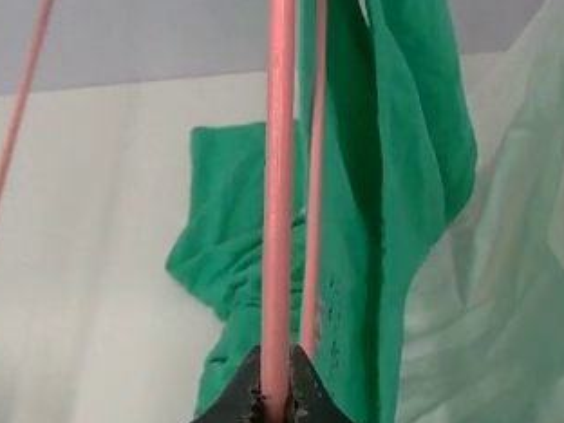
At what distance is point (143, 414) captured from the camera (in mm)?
547

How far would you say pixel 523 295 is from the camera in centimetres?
38.5

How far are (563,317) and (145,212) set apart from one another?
16.21 inches

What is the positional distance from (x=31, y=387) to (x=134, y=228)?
0.17m

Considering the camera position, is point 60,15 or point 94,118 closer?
point 60,15

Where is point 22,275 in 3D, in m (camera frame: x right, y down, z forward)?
(-0.234, 0.059, 0.639)

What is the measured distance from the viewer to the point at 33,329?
23.83 inches

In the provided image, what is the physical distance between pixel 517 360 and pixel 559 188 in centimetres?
10.0

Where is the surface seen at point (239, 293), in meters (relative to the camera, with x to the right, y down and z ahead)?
(-0.034, 0.066, 0.564)

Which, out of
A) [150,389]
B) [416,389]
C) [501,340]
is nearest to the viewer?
[501,340]

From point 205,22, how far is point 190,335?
11.88 inches

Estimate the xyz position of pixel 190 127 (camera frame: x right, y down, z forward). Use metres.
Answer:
(-0.090, -0.082, 0.711)

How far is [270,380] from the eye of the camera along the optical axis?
121mm

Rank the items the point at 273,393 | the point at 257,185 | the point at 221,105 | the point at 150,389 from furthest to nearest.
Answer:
the point at 221,105 > the point at 257,185 > the point at 150,389 > the point at 273,393

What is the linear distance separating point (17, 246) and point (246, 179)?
0.22m

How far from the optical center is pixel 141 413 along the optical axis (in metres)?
0.55

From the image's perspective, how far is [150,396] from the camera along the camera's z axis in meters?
0.56

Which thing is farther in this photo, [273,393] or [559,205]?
[559,205]

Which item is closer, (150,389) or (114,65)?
(150,389)

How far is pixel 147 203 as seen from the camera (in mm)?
666

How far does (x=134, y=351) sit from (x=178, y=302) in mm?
55

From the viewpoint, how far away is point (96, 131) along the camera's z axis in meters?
0.73

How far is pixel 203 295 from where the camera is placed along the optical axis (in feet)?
1.91
